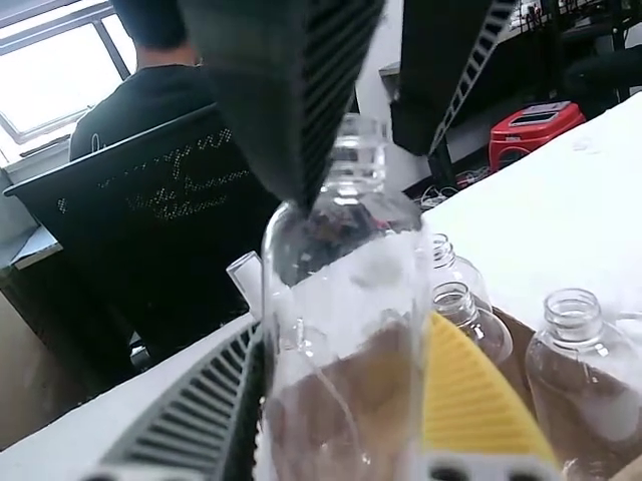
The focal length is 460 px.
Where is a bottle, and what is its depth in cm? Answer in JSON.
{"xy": [346, 265], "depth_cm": 9.8}
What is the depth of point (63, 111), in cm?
177.7
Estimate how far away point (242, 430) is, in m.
0.09
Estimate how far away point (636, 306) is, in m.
0.29
